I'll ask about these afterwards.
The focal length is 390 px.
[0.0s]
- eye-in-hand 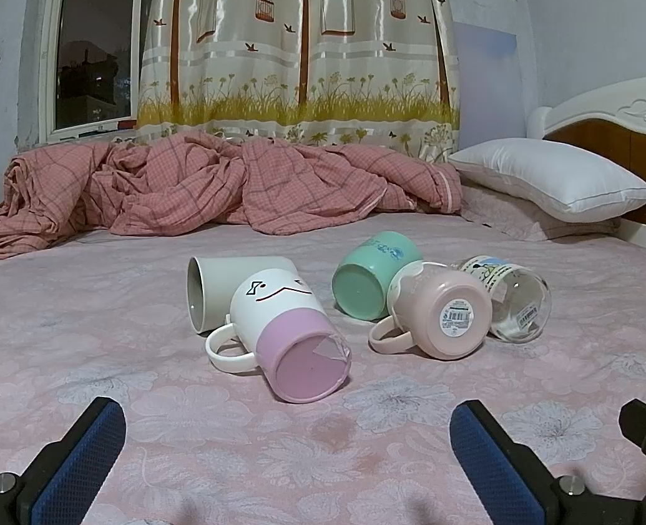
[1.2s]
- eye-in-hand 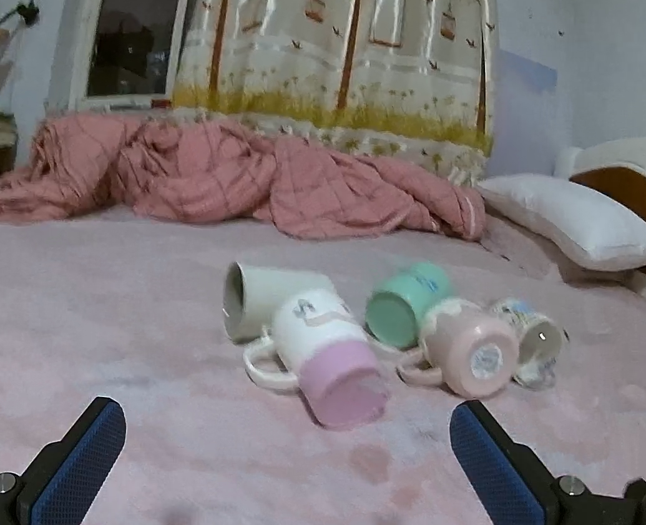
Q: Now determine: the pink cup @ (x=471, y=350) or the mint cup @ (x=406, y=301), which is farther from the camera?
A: The mint cup is further.
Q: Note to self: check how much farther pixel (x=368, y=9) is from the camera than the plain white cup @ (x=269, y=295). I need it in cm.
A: by 83.8 cm
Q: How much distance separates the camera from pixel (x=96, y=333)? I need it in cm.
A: About 33.6 cm.
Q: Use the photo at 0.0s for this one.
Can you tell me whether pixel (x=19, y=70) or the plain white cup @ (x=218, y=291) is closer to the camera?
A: The plain white cup @ (x=218, y=291) sits closer.
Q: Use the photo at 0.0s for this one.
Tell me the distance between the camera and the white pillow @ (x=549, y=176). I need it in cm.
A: About 83.6 cm.
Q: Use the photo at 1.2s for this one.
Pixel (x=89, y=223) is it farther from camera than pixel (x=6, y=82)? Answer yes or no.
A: No.
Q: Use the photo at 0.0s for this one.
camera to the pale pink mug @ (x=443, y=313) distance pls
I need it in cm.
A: It's roughly 32.2 cm from the lens.
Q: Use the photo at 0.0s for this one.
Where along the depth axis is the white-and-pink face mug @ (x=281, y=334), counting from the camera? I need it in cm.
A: I'd estimate 26.5 cm.
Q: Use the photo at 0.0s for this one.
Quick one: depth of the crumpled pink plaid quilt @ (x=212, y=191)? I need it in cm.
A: Depth: 99.1 cm.
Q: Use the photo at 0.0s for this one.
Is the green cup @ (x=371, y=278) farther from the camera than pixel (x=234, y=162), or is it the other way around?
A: Pixel (x=234, y=162) is deeper.
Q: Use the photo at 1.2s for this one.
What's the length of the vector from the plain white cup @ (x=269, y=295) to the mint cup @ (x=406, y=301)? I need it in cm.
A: 15.0 cm
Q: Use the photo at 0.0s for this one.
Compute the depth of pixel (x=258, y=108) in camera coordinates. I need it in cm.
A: The camera is 127.5 cm from pixel (x=258, y=108).
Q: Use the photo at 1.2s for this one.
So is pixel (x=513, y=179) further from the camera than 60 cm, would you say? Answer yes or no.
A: Yes.
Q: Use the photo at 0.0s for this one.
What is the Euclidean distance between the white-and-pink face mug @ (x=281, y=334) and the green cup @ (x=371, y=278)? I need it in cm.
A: roughly 17.2 cm
